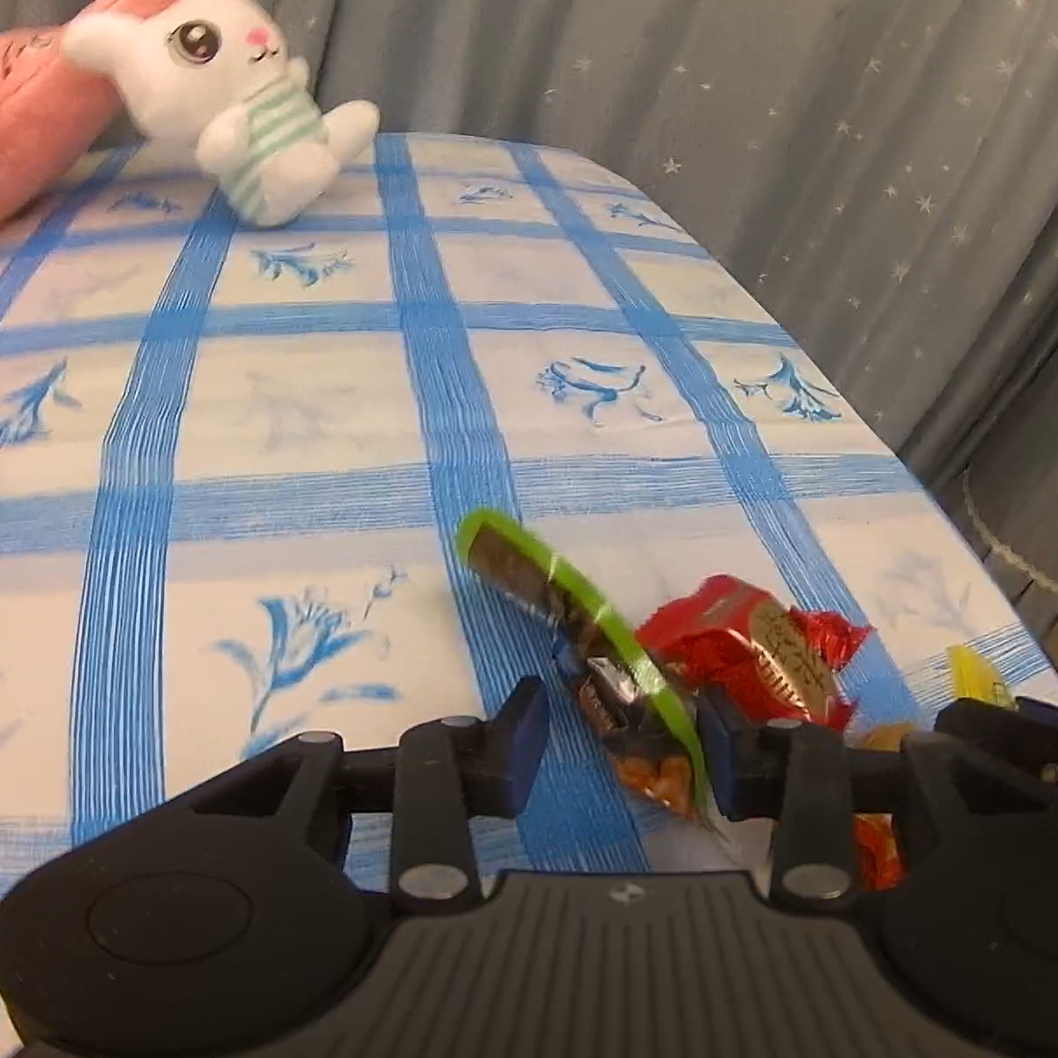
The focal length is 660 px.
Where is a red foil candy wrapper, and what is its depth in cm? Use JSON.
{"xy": [732, 636], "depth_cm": 15.5}
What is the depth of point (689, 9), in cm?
50.6
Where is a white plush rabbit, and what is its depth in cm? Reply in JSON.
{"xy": [207, 74], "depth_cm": 20.9}
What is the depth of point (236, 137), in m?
0.240
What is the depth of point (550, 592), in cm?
15.1
